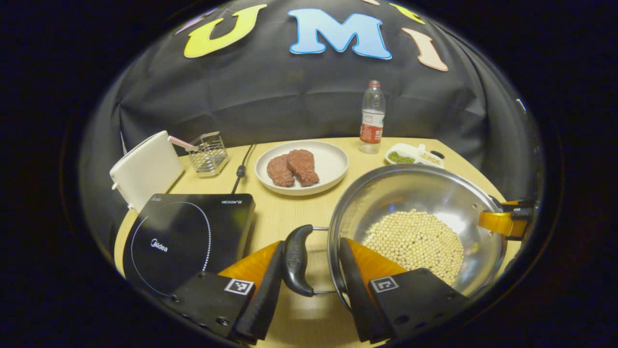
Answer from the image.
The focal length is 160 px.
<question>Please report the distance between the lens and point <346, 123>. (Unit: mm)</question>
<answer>about 500 millimetres</answer>
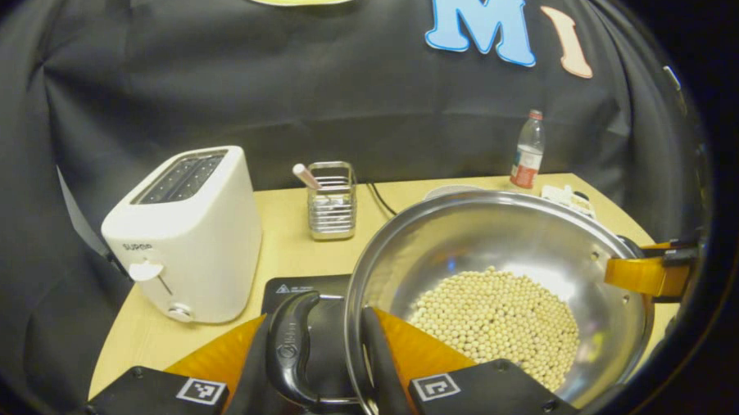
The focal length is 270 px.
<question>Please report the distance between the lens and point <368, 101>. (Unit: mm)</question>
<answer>about 514 millimetres</answer>
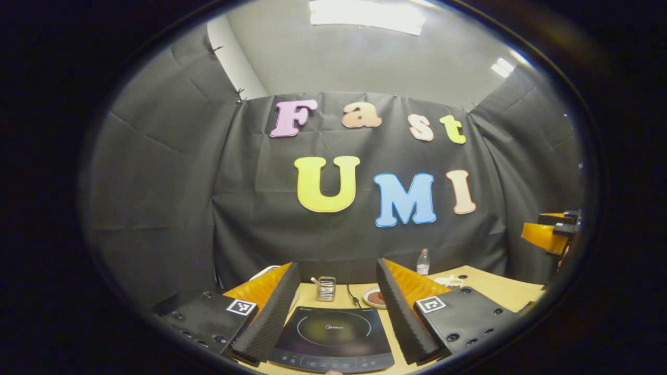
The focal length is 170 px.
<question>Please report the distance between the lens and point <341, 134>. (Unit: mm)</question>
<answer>about 962 millimetres</answer>
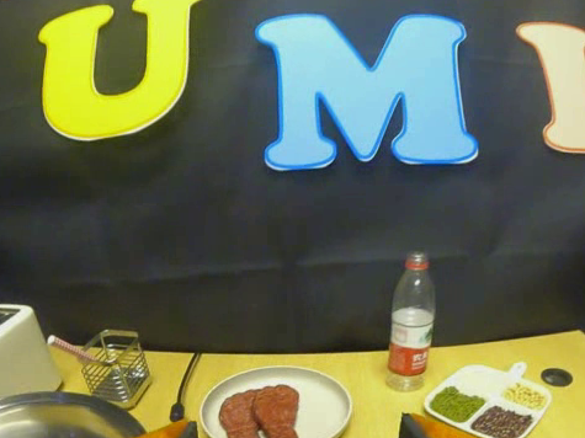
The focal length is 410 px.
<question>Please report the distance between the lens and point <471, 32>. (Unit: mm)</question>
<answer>about 575 millimetres</answer>
